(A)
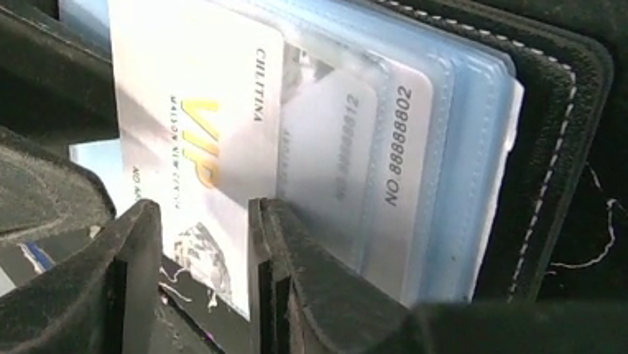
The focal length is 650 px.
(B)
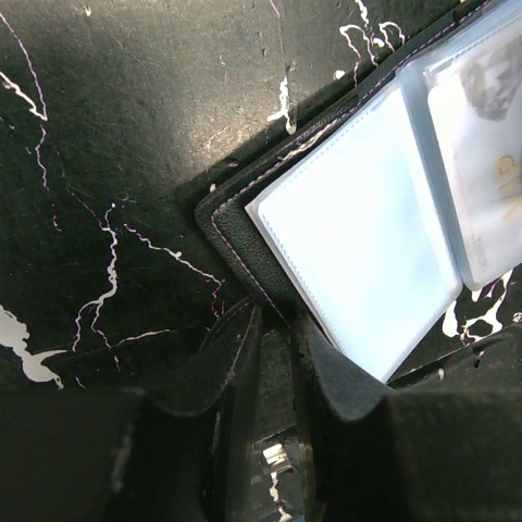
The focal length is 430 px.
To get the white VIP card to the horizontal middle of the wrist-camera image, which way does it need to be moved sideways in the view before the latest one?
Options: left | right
right
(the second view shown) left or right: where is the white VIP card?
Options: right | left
right
